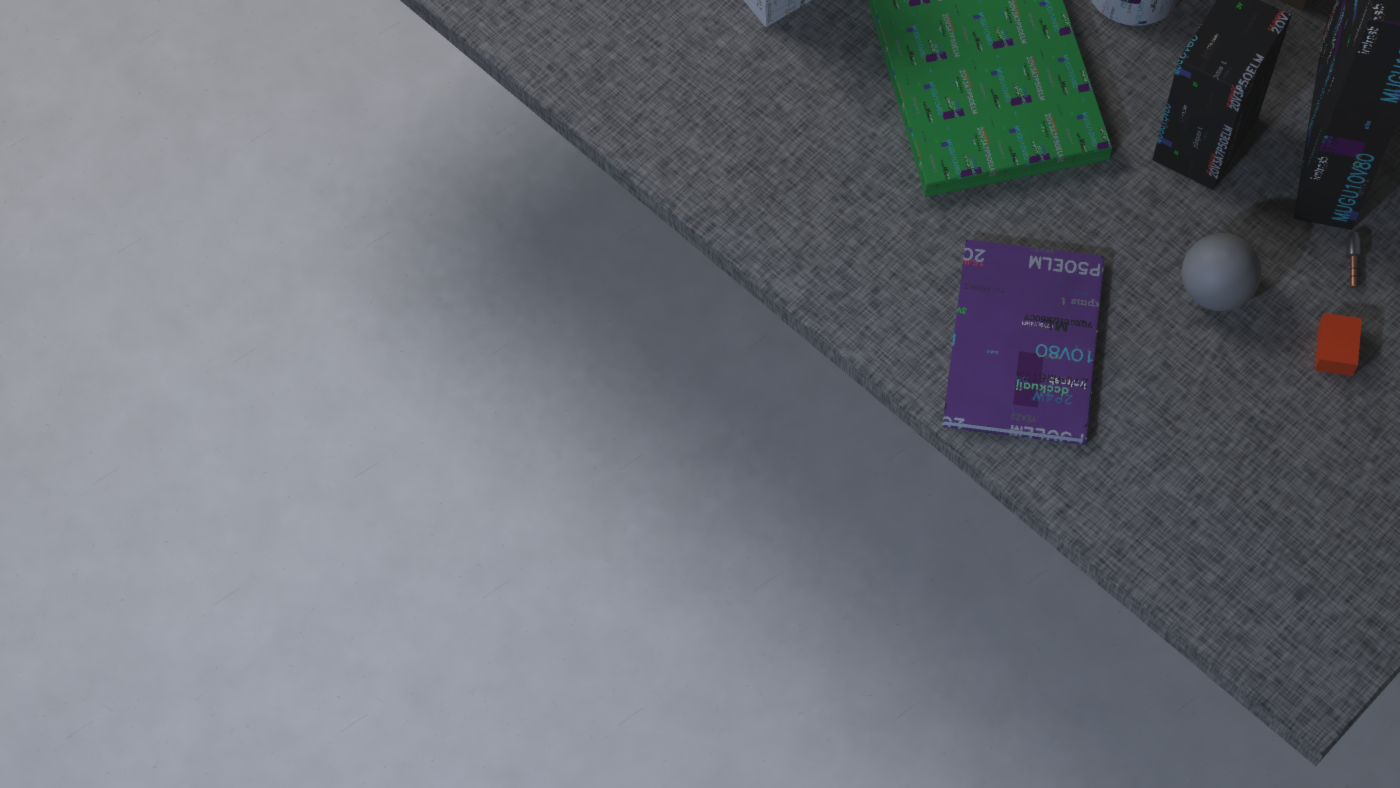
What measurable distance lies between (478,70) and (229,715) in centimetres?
86.5

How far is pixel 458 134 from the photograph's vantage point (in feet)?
9.672

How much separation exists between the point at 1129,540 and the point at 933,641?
26.74 inches

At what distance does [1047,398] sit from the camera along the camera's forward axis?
203.5cm

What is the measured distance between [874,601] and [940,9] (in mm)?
750

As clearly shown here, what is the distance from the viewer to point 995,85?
7.077 ft

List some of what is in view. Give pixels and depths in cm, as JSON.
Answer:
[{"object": "block", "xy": [1338, 344], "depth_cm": 203.8}, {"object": "plug", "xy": [1353, 256], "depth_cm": 208.7}]

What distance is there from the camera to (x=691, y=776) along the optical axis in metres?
2.589

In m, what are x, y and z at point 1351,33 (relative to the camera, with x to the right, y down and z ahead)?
(0.526, -0.291, 1.944)

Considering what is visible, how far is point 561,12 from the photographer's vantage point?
2236 mm

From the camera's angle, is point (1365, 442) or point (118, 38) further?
point (118, 38)

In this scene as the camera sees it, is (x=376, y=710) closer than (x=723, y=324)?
Yes

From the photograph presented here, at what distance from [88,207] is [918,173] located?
121.6cm

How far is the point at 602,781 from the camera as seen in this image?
8.498ft

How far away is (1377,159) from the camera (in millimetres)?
2002

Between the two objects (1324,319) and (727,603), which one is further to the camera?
(727,603)

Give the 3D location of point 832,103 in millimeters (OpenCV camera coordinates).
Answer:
(120, -263, 2183)

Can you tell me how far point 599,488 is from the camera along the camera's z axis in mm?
2738
